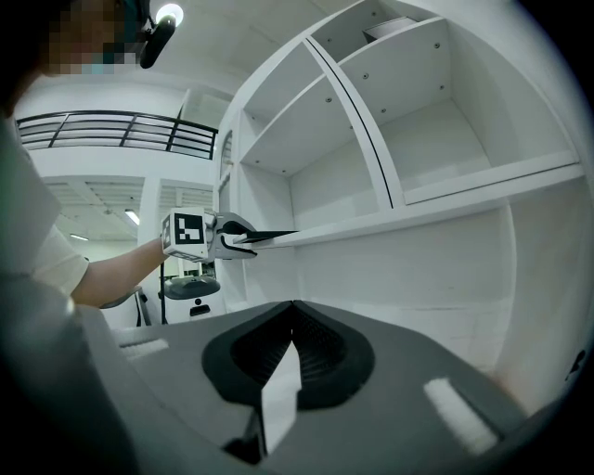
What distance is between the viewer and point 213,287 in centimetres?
109.7

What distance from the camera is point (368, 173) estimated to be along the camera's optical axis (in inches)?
14.71

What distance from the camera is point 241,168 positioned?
474 millimetres

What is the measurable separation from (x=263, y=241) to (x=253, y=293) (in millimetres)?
206

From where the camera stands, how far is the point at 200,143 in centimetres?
197.5

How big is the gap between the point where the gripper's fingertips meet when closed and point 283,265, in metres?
0.43

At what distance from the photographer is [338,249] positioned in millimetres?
456

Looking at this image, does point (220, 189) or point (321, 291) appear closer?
point (321, 291)

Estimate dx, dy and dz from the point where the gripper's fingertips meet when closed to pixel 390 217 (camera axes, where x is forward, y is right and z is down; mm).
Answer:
(40, 119, -71)

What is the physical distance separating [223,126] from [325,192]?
2.36m

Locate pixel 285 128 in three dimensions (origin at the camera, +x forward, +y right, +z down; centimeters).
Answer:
(34.8, -2.7, -29.9)

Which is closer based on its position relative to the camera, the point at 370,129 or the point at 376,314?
the point at 370,129

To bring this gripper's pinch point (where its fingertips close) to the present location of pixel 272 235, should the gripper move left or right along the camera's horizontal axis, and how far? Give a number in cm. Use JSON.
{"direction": "left", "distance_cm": 4.4}

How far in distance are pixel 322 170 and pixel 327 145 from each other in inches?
3.67

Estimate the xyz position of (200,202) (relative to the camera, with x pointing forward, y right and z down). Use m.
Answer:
(2.505, -1.892, -0.610)

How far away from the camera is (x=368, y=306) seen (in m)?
0.37

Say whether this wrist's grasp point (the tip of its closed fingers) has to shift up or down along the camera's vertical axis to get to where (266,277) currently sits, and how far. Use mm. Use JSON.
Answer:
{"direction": "down", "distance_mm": 103}

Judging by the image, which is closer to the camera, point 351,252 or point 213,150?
point 351,252

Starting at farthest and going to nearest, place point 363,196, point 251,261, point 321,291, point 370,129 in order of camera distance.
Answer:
point 321,291
point 251,261
point 363,196
point 370,129

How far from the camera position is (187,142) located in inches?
72.46

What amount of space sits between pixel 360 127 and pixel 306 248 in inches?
17.64

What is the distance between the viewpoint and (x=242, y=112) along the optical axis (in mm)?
508

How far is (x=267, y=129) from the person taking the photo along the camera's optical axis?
0.34 metres

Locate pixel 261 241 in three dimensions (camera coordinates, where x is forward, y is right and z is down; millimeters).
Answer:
(344, -84, 22)

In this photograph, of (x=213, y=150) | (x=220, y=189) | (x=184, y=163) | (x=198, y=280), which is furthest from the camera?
(x=213, y=150)

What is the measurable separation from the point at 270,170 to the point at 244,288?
22.60 inches

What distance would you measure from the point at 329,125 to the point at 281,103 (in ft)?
1.20
